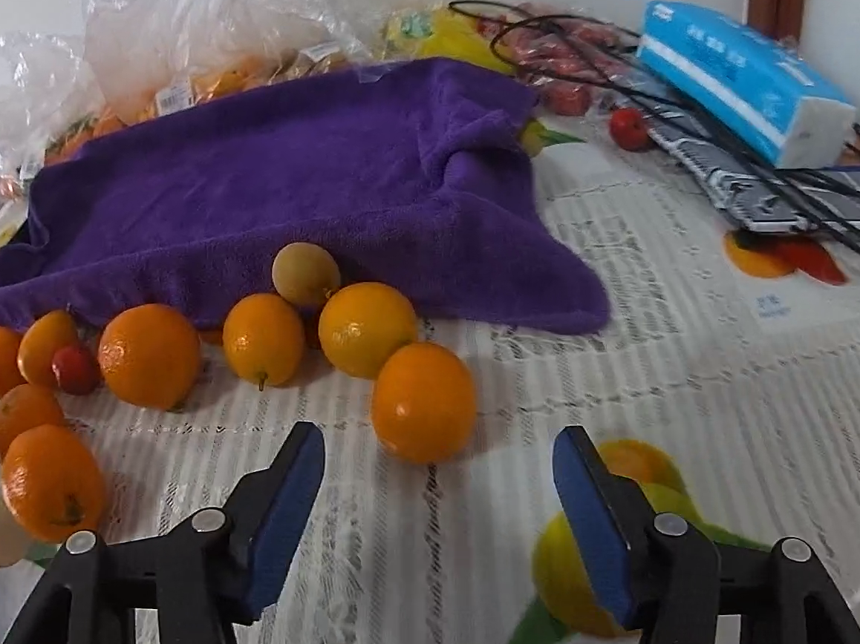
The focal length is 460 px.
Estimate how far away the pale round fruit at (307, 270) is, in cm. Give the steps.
Physical span ≈ 2.3 cm
Edges: (282, 298), (326, 251)
Span in the image = √((326 - 282)² + (298 - 251)²) = 64 px
Depth = focal length · physical span / span in the image = 460 · 2.3 / 64 = 16.5 cm
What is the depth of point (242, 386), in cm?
16.5
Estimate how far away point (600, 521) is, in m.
0.075
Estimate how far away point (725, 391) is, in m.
0.138
